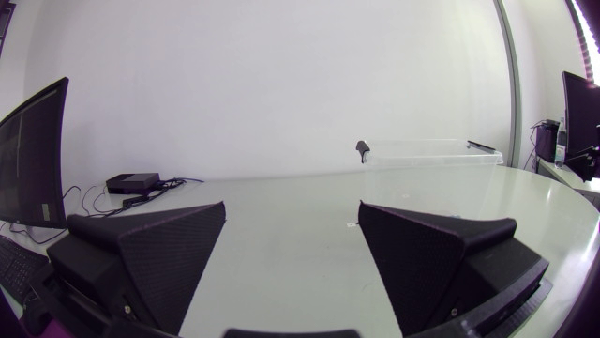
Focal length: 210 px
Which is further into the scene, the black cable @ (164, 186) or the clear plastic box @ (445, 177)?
The black cable is more distant.
